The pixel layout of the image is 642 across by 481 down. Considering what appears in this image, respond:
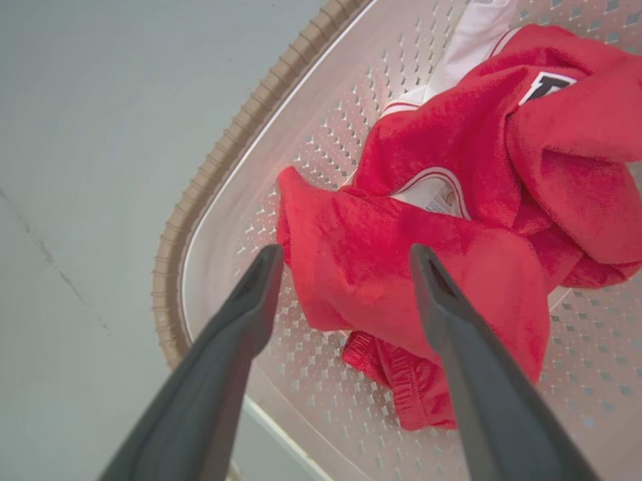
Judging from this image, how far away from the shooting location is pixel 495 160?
159 mm

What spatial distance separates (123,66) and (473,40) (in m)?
0.34

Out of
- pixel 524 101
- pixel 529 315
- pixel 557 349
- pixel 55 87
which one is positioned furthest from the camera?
pixel 55 87

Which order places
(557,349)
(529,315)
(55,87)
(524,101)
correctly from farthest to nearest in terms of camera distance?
(55,87) → (557,349) → (529,315) → (524,101)

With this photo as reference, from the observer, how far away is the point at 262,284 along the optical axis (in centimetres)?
9.0

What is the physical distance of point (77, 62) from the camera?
355 millimetres

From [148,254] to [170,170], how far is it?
0.09m

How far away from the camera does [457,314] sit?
0.223 feet

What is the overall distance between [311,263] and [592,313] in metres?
0.18

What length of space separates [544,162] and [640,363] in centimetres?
11.5

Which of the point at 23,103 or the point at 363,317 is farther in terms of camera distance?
the point at 23,103

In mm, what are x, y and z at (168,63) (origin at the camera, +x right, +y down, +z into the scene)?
(-150, -176, 330)

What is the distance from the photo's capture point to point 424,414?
0.19 meters

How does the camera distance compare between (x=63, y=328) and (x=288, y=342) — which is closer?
(x=288, y=342)

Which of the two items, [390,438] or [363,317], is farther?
[390,438]

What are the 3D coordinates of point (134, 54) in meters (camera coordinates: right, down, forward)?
(-0.189, -0.189, 0.339)

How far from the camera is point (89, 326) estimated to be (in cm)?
36.8

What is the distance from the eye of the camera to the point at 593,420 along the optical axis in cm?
14.7

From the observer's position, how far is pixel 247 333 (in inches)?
3.15

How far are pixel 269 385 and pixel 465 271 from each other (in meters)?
0.12

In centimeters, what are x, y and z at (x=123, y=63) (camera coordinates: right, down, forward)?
(-20.1, -18.0, 34.2)

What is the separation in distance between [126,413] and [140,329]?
0.10 m

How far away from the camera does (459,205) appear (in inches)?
8.08
